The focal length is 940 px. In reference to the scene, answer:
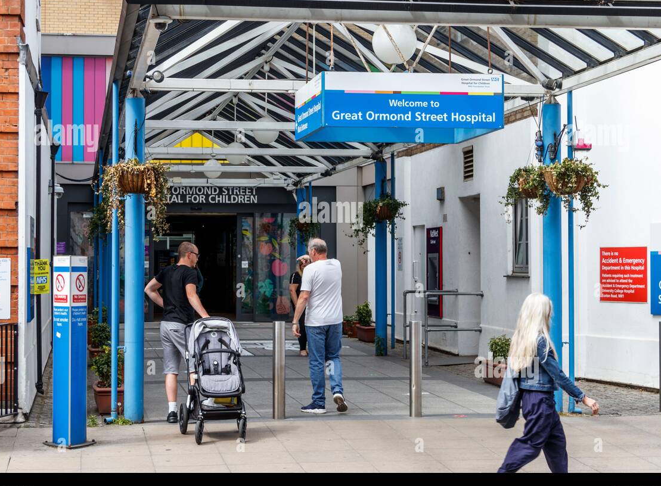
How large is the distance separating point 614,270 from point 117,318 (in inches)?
260

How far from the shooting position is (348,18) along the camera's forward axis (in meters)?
7.79

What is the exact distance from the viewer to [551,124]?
33.2 feet

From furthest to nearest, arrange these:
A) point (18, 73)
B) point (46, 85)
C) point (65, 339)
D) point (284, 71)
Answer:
point (46, 85)
point (284, 71)
point (18, 73)
point (65, 339)

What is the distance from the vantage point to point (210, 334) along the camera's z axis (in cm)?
863

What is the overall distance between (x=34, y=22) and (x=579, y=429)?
28.7ft

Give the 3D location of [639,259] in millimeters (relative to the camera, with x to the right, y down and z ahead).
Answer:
(3987, 219, 12124)

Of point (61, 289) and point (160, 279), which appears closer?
point (61, 289)

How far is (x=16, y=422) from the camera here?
9.24m

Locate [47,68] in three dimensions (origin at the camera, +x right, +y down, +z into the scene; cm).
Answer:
(-680, -419, 2254)

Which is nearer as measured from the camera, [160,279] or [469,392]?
[160,279]

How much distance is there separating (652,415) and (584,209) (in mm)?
2352

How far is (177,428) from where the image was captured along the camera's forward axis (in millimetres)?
9066

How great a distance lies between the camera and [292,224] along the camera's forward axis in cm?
2170

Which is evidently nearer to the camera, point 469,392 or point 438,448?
point 438,448

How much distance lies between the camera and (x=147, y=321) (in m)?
24.6

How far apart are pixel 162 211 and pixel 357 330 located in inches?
421

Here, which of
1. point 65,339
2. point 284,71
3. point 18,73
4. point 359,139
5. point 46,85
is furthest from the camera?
point 46,85

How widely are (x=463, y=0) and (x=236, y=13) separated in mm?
1879

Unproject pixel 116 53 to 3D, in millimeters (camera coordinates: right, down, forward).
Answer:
(-2003, -1777, 8786)

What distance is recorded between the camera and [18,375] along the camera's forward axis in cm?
932

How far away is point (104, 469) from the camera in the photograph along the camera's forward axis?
718cm

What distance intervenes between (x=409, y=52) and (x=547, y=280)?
9.36 ft
